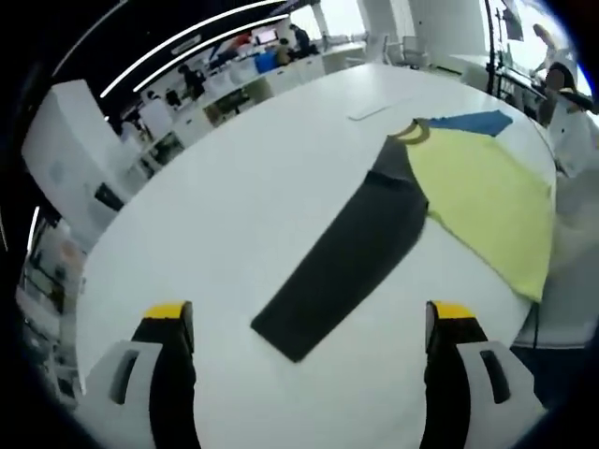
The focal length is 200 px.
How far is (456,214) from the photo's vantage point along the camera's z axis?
0.814ft

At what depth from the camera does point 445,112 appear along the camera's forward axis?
432mm

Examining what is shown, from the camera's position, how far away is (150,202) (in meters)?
0.597

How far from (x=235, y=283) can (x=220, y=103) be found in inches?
122.96

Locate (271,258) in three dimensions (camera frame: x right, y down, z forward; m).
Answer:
(-0.056, 0.060, 0.303)

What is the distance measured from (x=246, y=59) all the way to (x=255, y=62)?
0.139 meters

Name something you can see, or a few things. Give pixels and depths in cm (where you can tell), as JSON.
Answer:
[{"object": "white table", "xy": [234, 196], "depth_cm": 42.8}, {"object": "thin pale strip", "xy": [378, 109], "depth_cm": 50.7}, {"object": "blue sleeve", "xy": [477, 123]}, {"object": "dark grey sleeve", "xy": [346, 257], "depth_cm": 26.7}]

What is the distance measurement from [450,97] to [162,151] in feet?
12.599

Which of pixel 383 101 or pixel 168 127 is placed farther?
pixel 168 127

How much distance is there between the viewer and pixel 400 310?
0.673 ft

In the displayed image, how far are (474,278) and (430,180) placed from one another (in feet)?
0.618

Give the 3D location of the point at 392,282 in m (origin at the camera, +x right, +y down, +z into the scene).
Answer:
(0.108, 0.080, 0.229)

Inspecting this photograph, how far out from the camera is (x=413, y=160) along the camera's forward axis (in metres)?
0.342

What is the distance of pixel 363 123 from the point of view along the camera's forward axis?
475 millimetres

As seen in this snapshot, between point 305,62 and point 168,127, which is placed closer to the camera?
point 168,127

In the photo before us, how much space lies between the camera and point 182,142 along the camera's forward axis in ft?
5.700

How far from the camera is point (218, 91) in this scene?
167.5 cm

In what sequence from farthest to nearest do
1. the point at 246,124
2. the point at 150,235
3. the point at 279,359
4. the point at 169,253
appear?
the point at 246,124, the point at 150,235, the point at 169,253, the point at 279,359
